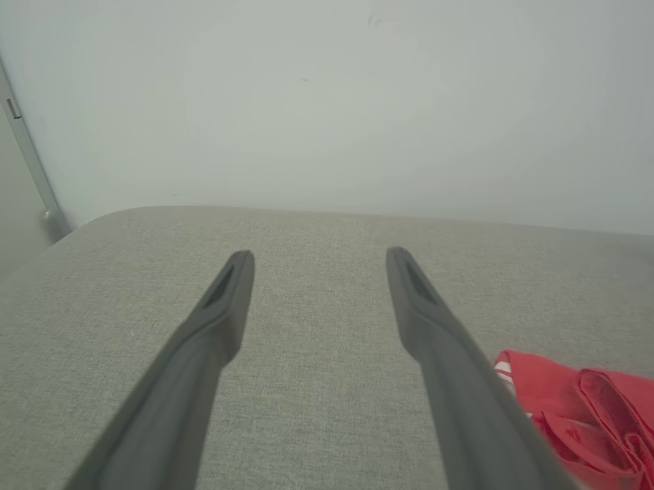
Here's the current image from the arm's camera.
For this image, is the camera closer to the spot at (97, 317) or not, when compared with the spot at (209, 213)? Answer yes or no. Yes
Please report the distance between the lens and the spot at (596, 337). About 278 mm
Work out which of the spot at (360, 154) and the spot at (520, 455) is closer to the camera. The spot at (520, 455)
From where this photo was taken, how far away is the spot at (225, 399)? About 232 mm
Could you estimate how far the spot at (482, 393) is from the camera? About 62 mm
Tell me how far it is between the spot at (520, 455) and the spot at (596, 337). About 306 mm
